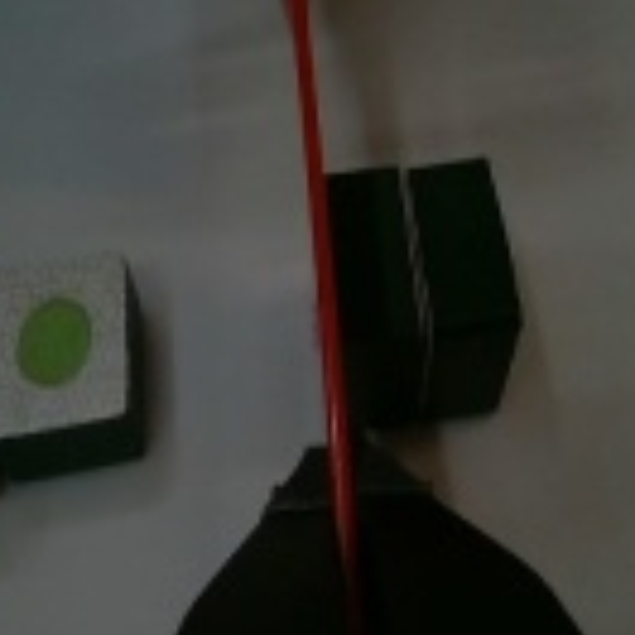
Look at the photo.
The picture puts pixel <146, 608> at a depth of 0.183 metres.
Seen from the camera, pixel <310, 343> lies at a depth of 0.209 metres.
The range from the camera to pixel <478, 329> is 0.163 metres.
In the depth comparison of pixel <502, 122> and pixel <50, 271>, the closer one is pixel <50, 271>.
The distance separating pixel <40, 618> and pixel <310, 343> is roughly 0.088 metres.
Pixel <40, 618> has a depth from the camera of 0.183 metres.
Pixel <156, 550> sits 0.188 metres from the camera.
